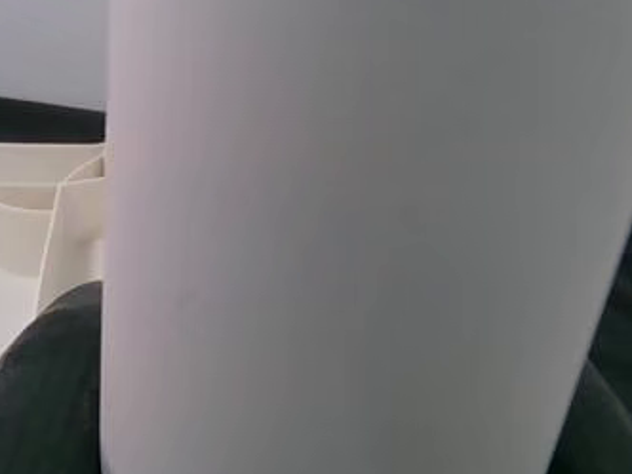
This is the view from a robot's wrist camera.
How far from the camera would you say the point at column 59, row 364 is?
In camera coordinates, the point at column 59, row 364 has a depth of 6.5 cm.
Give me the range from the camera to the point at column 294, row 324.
The distance from the camera to the point at column 294, row 324 is 5.1 cm.
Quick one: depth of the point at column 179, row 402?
Along the camera's viewing axis, the point at column 179, row 402 is 5.2 cm out.
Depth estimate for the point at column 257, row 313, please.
The depth of the point at column 257, row 313 is 5.1 cm.
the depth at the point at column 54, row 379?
The point at column 54, row 379 is at a depth of 6.3 cm.
